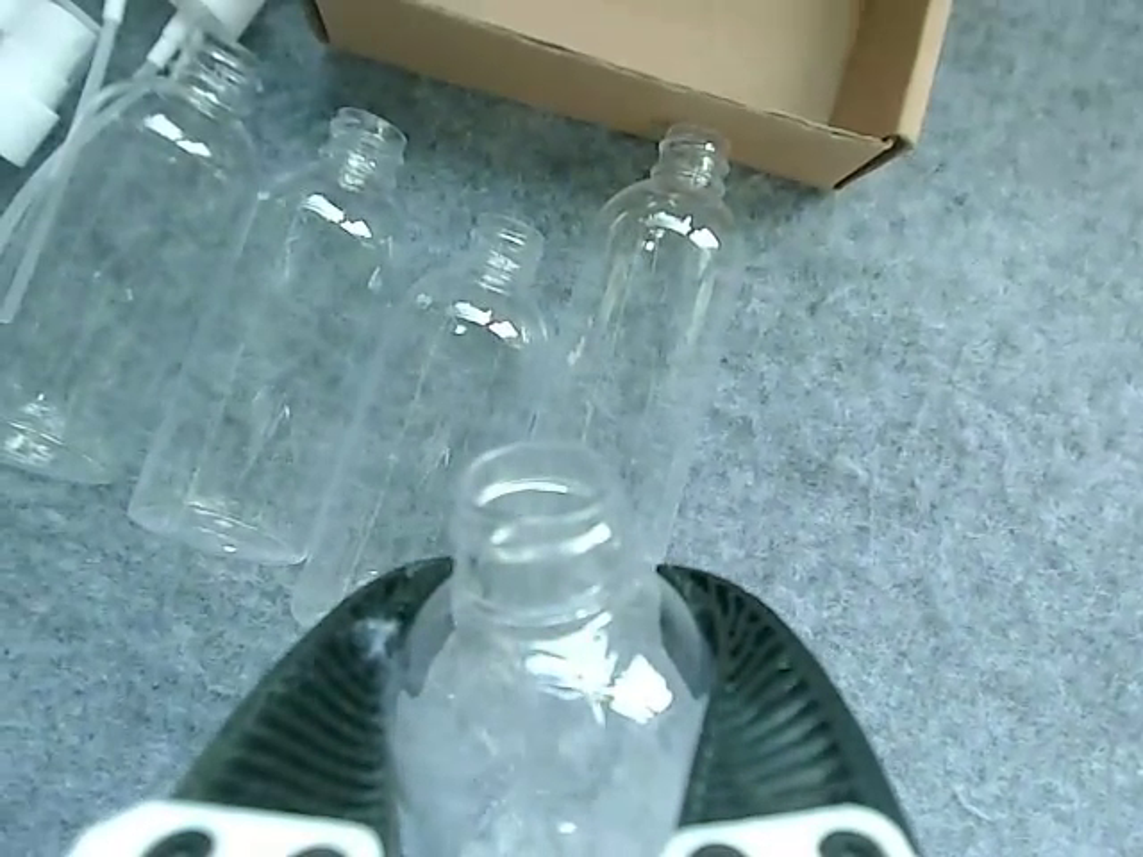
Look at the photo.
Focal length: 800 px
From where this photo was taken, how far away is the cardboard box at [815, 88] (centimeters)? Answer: Its depth is about 23.5 cm.
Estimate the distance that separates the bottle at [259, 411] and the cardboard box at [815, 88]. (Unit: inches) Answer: I'd say 7.2 in.
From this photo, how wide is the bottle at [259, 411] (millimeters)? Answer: Best guess: 42 mm.
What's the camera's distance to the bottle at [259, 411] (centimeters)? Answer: Estimated at 22.0 cm.
